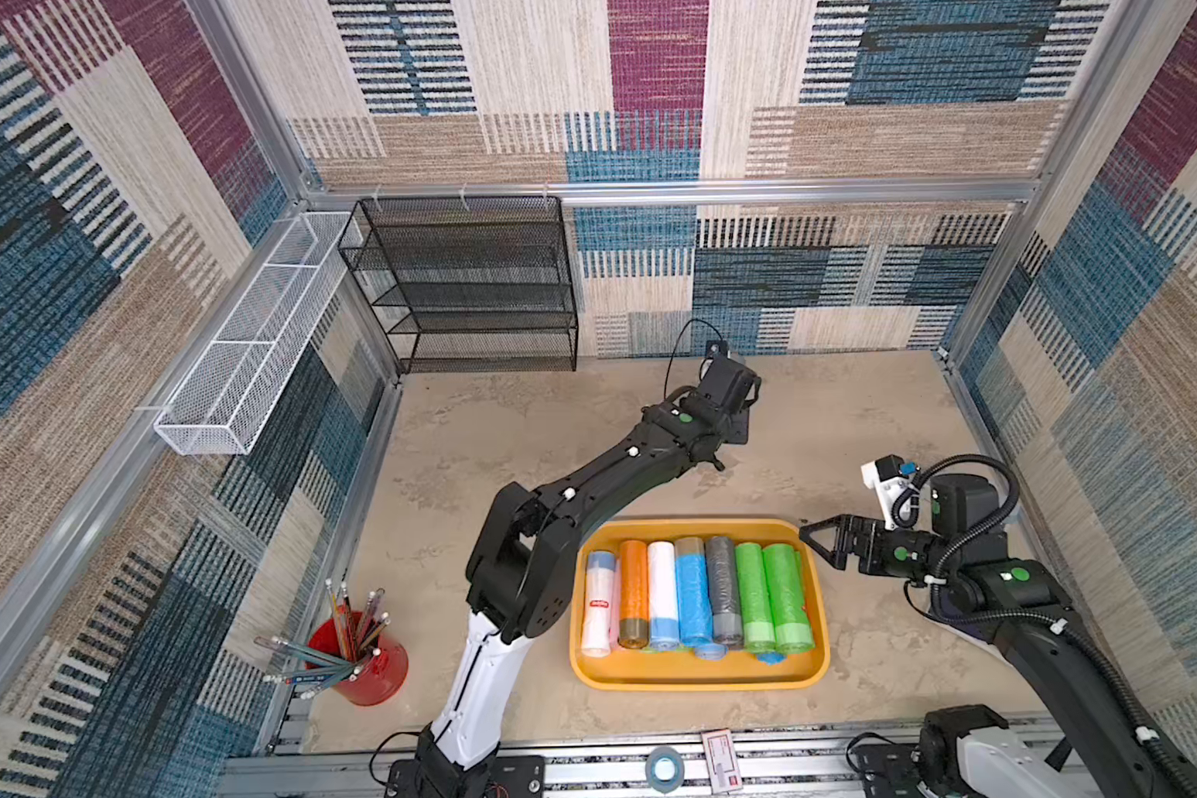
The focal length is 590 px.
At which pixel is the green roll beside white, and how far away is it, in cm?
(757, 620), 81.1 cm
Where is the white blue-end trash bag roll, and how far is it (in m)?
(662, 566), 0.861 m
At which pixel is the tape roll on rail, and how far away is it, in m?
(665, 786), 0.745 m
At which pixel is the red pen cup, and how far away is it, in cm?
(349, 650), 79.0 cm
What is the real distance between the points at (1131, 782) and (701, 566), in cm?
51.6
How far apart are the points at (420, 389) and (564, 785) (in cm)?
77.1
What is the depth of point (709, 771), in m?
0.760
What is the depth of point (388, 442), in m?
1.124
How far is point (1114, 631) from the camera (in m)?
0.858
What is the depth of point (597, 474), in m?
0.596
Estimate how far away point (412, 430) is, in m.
1.129
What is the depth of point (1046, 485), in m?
0.997
